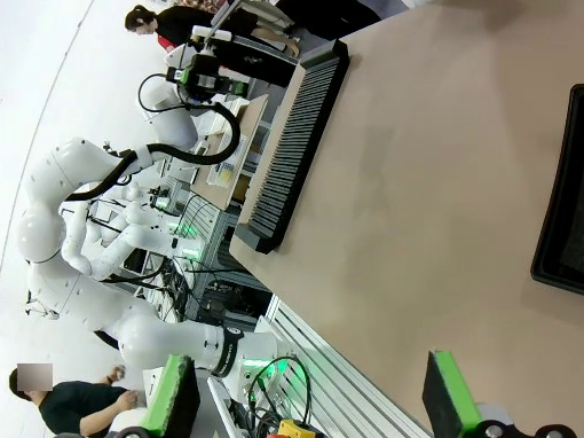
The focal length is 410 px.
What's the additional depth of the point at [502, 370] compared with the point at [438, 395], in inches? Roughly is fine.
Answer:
About 9 in further away.
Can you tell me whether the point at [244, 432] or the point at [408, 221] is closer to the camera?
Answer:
The point at [408, 221] is closer to the camera.
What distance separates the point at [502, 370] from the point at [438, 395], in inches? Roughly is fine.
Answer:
I get 11 in.
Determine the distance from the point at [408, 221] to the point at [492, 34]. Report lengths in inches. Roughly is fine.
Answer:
roughly 11 in
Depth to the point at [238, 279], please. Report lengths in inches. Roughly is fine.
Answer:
Maybe 83 in.
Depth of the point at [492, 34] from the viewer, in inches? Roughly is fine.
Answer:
19 in.
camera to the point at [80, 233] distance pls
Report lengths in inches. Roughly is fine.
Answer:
Its depth is about 76 in.
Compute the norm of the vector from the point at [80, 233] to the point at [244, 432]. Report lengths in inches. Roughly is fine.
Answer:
It comes to 57 in.
